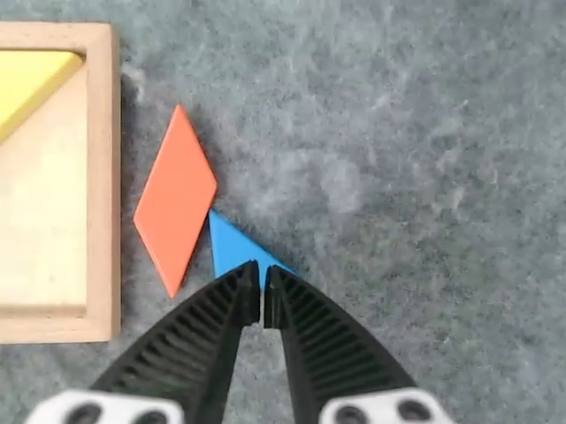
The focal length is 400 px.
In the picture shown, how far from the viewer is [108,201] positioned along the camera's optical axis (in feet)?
0.503

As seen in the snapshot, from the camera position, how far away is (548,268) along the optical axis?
0.566ft

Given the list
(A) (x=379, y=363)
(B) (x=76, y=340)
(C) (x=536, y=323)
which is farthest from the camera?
(C) (x=536, y=323)

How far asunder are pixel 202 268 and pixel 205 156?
46 mm

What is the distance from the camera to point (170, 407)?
0.073 meters

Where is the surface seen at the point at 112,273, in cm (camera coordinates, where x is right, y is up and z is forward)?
(-6.9, -2.4, 15.5)

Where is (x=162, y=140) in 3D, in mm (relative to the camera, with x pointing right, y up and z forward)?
(-53, 30, 163)

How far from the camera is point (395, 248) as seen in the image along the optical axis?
0.553 feet

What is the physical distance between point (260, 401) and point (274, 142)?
0.352 feet

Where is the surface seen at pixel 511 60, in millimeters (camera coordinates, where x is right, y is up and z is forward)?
(93, 65, 170)

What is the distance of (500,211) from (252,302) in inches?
4.55

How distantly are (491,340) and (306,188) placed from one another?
102mm

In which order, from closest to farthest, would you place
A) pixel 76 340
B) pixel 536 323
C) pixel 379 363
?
pixel 379 363
pixel 76 340
pixel 536 323

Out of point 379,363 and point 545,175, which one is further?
point 545,175

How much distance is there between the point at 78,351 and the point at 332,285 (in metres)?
0.106

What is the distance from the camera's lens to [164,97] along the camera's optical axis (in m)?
0.162

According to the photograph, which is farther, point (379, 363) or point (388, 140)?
point (388, 140)

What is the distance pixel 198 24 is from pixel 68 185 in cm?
8.3

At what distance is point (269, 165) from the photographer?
6.52 inches

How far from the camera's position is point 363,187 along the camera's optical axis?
0.167m

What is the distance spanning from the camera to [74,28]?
0.496ft

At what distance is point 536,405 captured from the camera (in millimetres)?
172
